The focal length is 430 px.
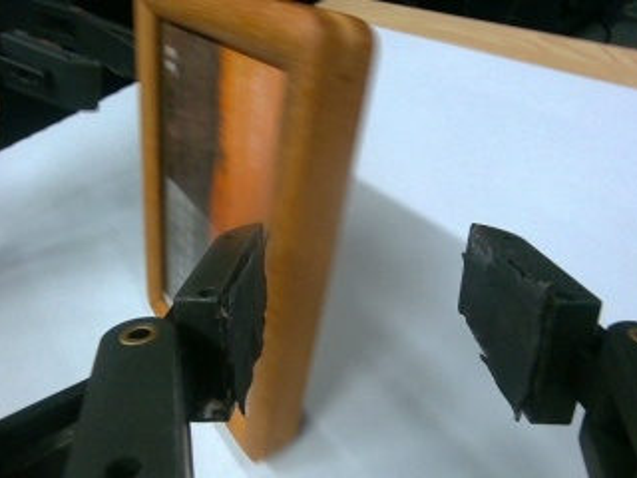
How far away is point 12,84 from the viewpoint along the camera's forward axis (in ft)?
0.629

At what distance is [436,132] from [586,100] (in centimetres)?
10.9

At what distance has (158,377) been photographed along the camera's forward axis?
2.37 inches

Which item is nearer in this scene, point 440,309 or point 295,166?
point 295,166

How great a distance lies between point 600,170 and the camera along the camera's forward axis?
10.30 inches

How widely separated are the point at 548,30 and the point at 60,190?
4.643 feet

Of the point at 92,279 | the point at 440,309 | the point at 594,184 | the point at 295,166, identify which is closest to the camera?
the point at 295,166

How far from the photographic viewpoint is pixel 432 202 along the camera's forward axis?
0.900ft

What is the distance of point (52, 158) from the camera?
426 millimetres

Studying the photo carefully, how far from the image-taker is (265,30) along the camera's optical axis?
0.122m

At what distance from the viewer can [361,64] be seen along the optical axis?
115 millimetres

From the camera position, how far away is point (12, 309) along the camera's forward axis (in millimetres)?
290

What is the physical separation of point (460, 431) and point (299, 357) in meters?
0.079

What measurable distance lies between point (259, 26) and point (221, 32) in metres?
0.024

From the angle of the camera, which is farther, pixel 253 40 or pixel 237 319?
pixel 253 40

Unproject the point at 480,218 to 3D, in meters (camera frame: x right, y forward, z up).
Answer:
(0.096, 0.256, 0.012)

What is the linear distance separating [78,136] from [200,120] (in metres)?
0.348

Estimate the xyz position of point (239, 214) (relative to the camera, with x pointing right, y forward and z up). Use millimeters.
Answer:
(-27, 148, 8)

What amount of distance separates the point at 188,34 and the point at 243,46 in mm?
44

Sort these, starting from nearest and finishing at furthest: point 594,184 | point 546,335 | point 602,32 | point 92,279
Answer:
point 546,335 → point 594,184 → point 92,279 → point 602,32

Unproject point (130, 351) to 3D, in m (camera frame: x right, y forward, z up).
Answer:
(-0.029, 0.066, -0.017)

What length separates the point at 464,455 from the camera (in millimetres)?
174
